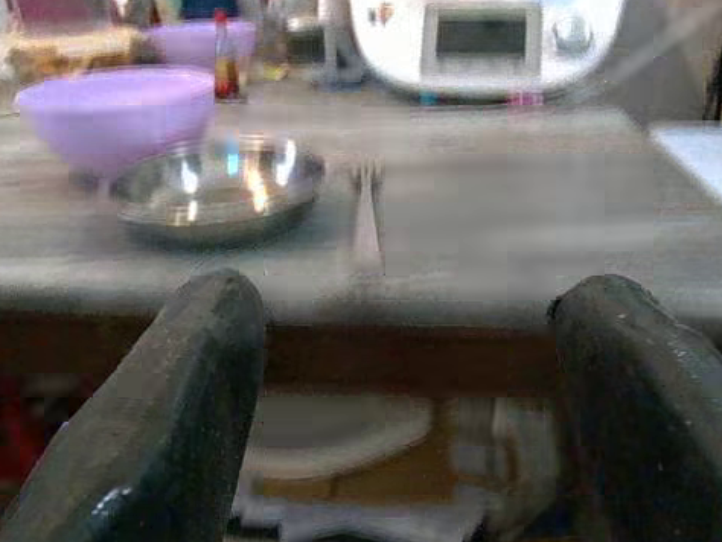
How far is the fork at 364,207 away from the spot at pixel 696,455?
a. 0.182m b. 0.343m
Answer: b
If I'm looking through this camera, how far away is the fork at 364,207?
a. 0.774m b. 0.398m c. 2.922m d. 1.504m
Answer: b
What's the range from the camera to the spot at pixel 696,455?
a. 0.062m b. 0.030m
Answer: a
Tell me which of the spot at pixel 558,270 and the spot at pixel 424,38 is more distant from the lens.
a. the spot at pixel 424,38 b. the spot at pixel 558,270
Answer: a
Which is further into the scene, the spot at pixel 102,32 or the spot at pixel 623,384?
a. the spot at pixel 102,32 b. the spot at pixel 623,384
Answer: a
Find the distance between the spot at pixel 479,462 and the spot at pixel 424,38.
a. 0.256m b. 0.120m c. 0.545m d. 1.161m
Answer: c
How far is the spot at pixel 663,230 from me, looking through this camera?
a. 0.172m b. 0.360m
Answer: b
